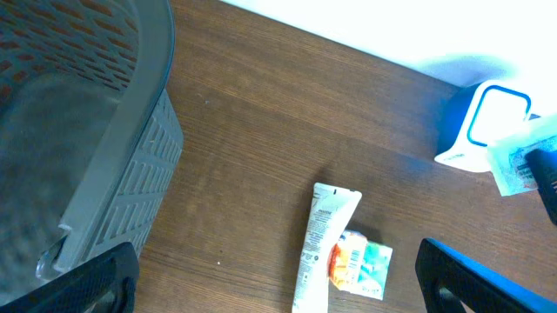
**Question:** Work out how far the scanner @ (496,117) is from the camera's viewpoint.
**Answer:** About 40.1 cm.

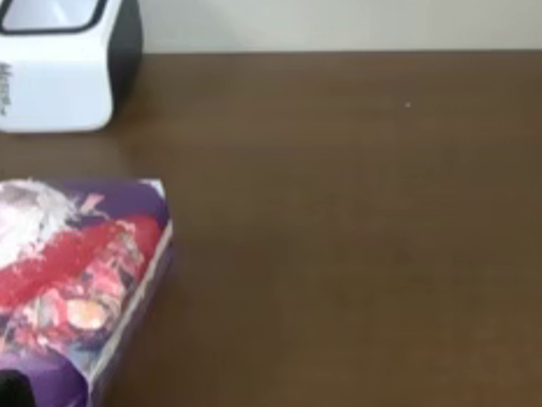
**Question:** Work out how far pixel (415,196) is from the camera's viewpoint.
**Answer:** About 43.5 cm.

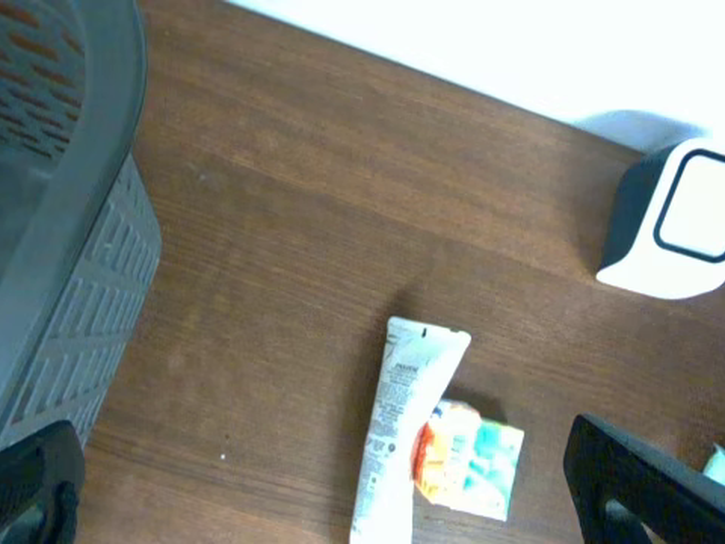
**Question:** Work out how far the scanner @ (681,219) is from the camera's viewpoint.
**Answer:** About 42.3 cm.

